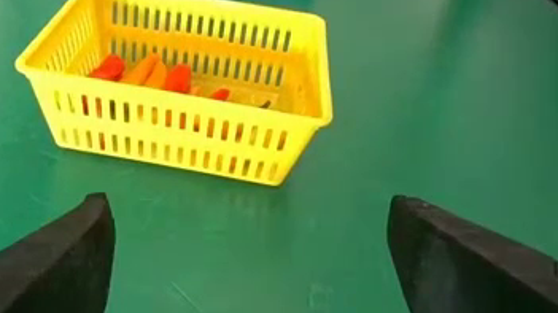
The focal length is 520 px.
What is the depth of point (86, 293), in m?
0.087
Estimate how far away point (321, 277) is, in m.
0.236
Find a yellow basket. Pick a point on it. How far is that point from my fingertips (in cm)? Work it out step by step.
Where the fingertips would meet: pixel (255, 217), depth ≈ 11.0 cm
Yellow basket: pixel (174, 131), depth ≈ 26.2 cm
Ahead = object depth - fingertip depth = 26.2 - 11.0 = 15.2 cm
Right of the fingertips ≈ -2.7 cm
Down from the fingertips ≈ -1.7 cm
Distance = √(ahead² + right² + down²) = √(15.2² + (-2.7)² + (-1.7)²) = 15.5 cm
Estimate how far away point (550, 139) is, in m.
0.338
